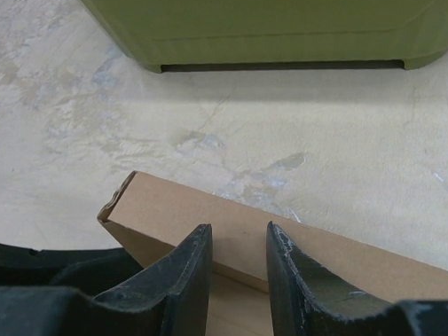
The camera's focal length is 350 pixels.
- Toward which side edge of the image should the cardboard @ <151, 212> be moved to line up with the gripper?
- Right.
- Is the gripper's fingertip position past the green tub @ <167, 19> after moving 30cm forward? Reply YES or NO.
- YES.
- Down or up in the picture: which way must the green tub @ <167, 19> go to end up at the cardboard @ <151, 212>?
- Down.
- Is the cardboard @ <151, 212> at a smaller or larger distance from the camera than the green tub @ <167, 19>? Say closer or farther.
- Closer.
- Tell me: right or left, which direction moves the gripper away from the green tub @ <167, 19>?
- Right.
